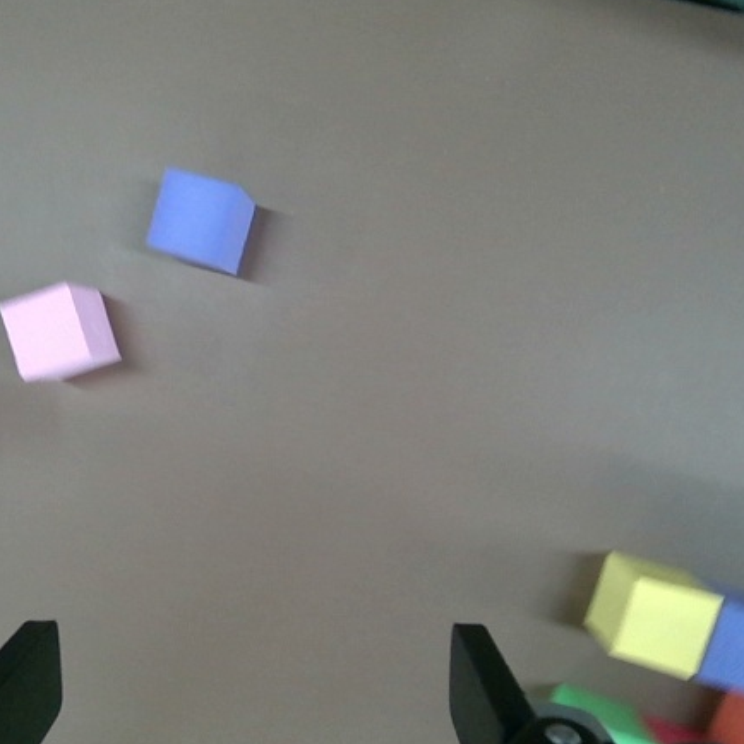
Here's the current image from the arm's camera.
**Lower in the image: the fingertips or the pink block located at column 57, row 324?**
the fingertips

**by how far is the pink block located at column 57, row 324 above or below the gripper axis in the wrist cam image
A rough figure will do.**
up by 10 cm

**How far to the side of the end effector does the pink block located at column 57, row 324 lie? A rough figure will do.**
left by 18 cm

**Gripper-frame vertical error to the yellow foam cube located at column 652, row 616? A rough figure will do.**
down by 12 cm

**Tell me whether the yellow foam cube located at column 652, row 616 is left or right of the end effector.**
right

